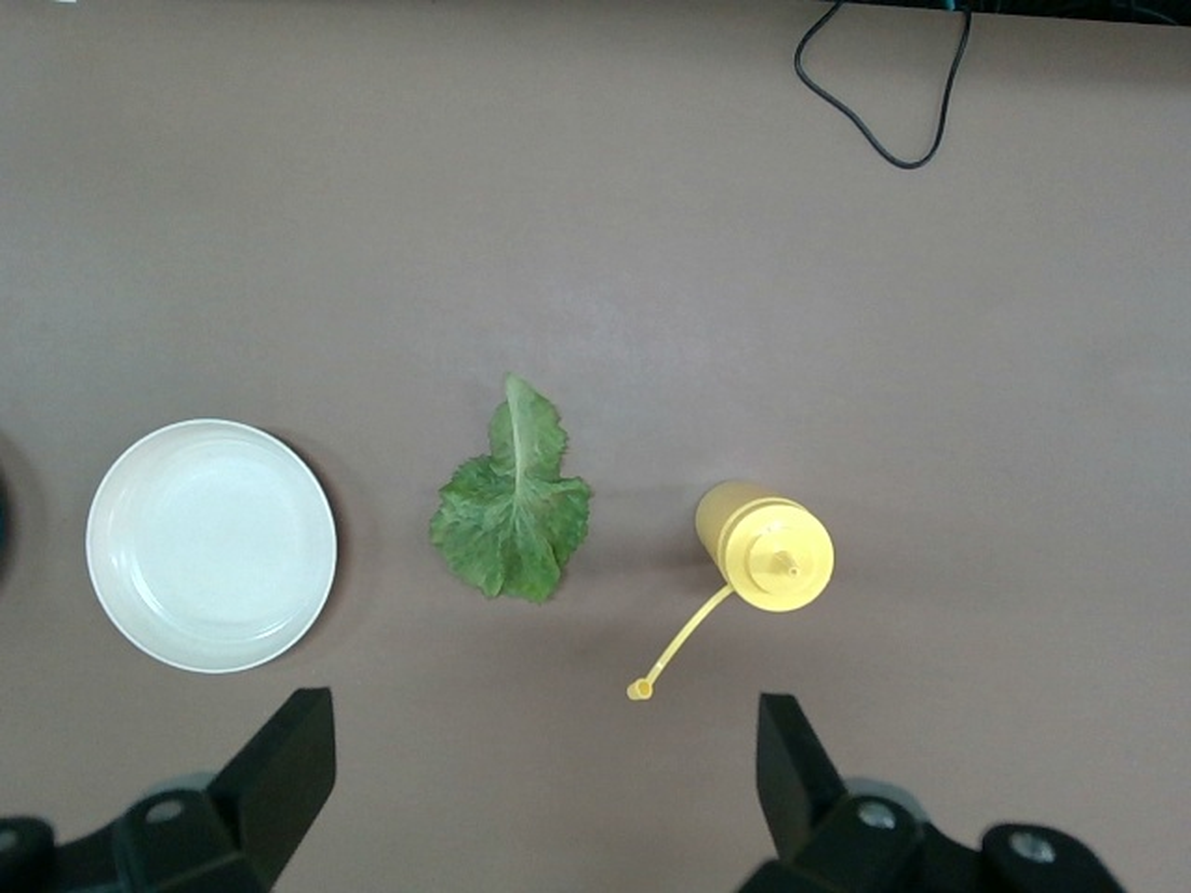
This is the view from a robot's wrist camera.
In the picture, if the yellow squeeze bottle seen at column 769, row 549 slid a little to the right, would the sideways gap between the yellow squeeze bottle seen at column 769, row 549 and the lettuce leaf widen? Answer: Yes.
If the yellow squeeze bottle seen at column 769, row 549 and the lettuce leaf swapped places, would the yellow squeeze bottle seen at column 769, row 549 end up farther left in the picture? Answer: Yes.
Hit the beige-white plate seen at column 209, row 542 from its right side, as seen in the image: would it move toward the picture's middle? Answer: No.
